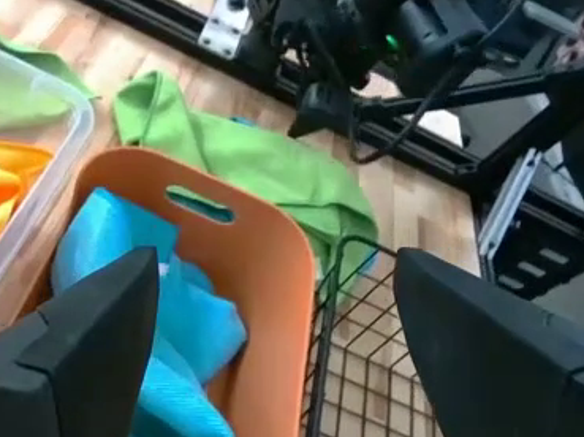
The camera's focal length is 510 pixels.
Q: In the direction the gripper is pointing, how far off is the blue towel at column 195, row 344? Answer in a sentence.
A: The along-axis distance from the fingertips to the blue towel at column 195, row 344 works out to 9.1 inches.
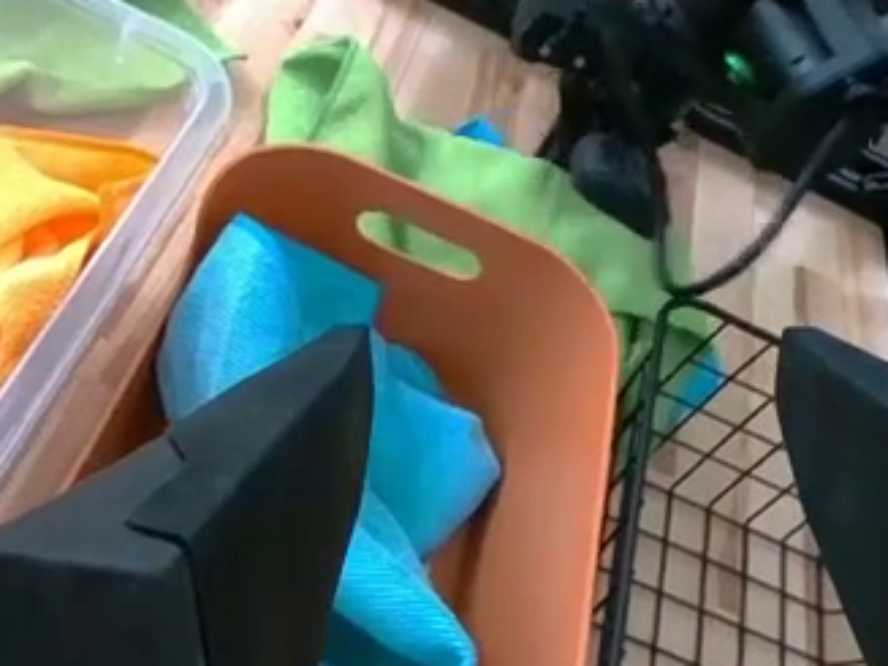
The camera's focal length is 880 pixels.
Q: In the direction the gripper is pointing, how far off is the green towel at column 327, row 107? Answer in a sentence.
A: The along-axis distance from the fingertips to the green towel at column 327, row 107 works out to 15.6 inches.
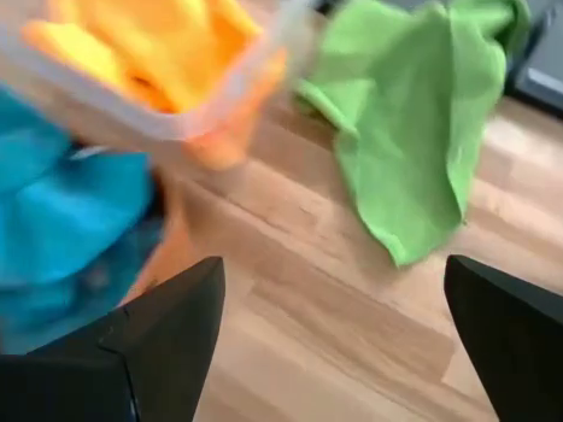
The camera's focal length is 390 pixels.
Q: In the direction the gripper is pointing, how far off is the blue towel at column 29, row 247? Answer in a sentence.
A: The along-axis distance from the fingertips to the blue towel at column 29, row 247 works out to 4.9 inches.
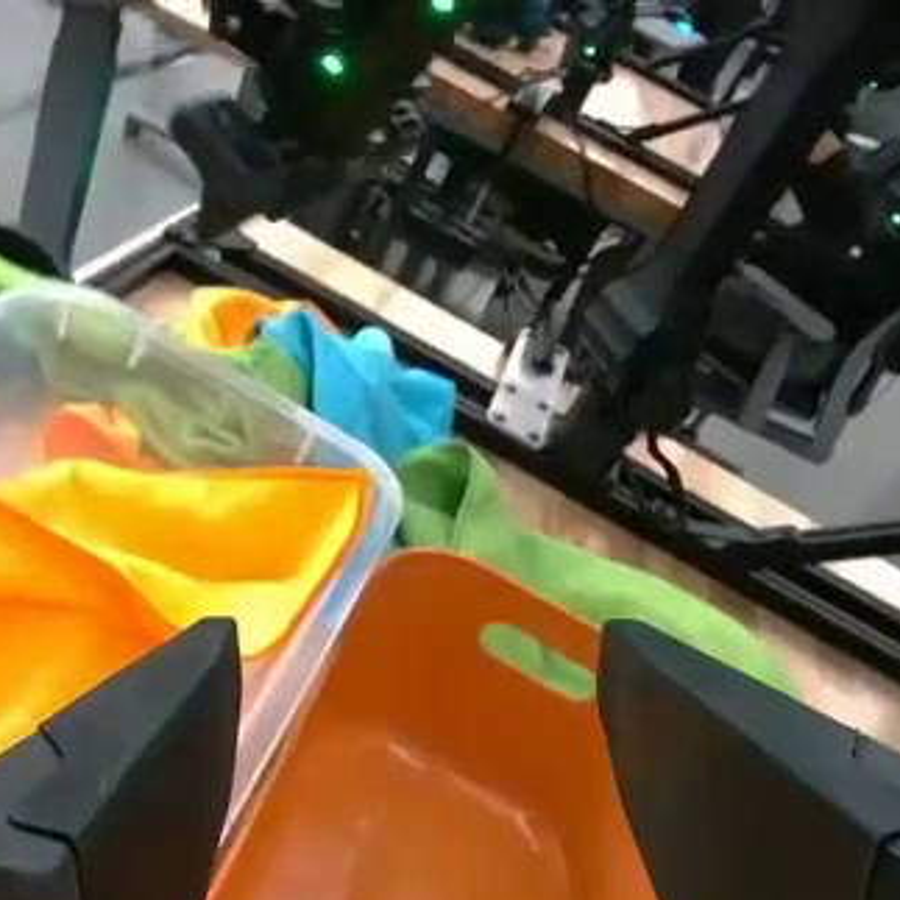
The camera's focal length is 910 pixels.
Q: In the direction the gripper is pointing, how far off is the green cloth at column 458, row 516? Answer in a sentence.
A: The along-axis distance from the fingertips to the green cloth at column 458, row 516 works out to 15.8 inches.
